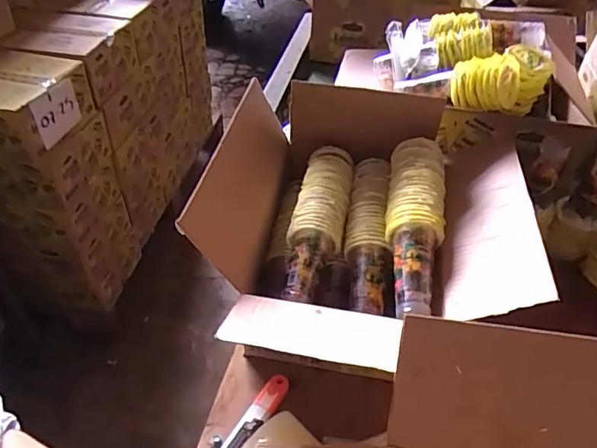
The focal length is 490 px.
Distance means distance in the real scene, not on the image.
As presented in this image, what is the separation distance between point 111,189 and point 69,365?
0.518 m

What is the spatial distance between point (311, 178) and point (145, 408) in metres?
0.993

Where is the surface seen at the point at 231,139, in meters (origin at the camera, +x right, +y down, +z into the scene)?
(-0.123, -0.155, 0.904)

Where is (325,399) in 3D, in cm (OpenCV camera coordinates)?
(3.4, 22.4, 62.6)

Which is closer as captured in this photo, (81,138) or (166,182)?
(81,138)

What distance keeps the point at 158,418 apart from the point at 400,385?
1141 mm

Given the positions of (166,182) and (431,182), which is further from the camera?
(166,182)

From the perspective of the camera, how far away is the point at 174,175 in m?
1.839

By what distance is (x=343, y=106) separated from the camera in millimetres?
780

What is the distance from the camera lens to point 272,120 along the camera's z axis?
0.853 metres

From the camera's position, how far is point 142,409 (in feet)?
4.558

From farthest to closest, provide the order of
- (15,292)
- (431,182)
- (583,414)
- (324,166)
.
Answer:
(15,292) > (324,166) > (431,182) > (583,414)

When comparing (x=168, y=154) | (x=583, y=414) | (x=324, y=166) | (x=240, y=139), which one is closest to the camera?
(x=583, y=414)

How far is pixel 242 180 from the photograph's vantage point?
99.6cm

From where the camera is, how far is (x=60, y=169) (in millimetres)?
1092

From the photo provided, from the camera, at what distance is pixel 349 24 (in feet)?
3.864

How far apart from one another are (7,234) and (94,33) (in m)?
0.538

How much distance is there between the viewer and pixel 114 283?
148.5cm

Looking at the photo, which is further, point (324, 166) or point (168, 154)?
point (168, 154)

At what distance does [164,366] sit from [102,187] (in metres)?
0.546

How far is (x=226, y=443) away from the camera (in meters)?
0.567

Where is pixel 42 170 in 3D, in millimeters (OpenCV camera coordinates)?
(-554, -116, 1058)

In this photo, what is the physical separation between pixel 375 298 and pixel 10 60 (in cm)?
98.4
